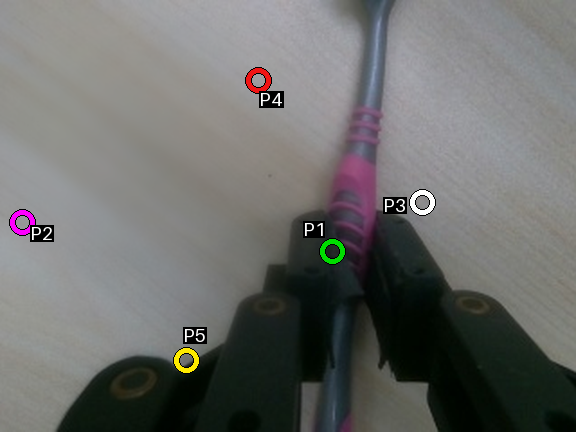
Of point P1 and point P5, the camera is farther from point P5.
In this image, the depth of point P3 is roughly 0.111 m.
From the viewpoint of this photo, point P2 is 0.118 m away.
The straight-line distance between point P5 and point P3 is 0.085 m.
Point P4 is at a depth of 0.109 m.
